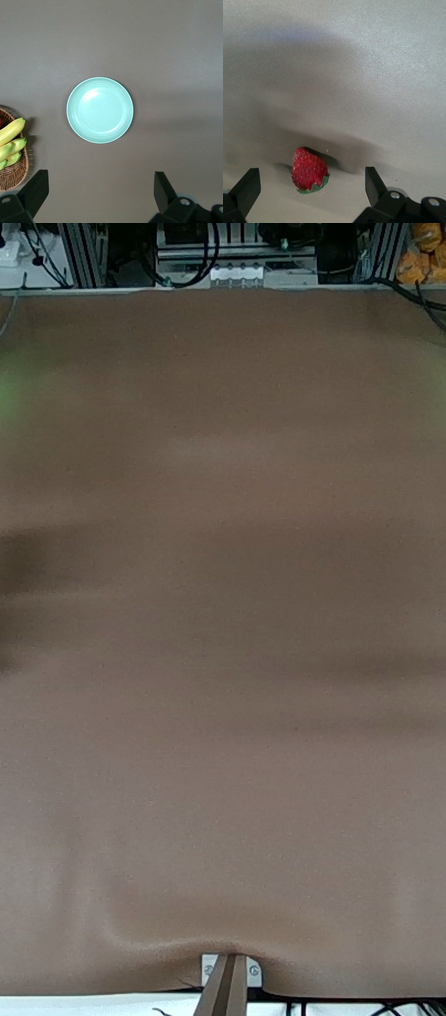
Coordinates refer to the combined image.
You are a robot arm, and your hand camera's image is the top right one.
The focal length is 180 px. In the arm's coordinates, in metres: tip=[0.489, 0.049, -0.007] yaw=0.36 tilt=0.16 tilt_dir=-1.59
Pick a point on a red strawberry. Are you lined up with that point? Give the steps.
Red strawberry: at (309, 174)
Where the gripper would land: (313, 177)
Gap right in the image ≈ 0.001 m
Gap up in the image ≈ 0.021 m
Image right, in the arm's axes = (cos(yaw), sin(yaw)) = (cos(0.36), sin(0.36)) = (0.936, 0.352)
Image up, in the arm's axes = (-sin(yaw), cos(yaw)) = (-0.352, 0.936)
Move = gap right * image right + gap up * image up = 0.001 * (0.936, 0.352) + 0.021 * (-0.352, 0.936) = (-0.006, 0.020) m
New position = tip + move = (0.489, 0.049) + (-0.006, 0.020) = (0.483, 0.069) m
Length of the move = sqrt((-0.006)^2 + 0.020^2) = 0.021 m
Lined up (within 0.02 m)? 0.021 >= 0.02, so no
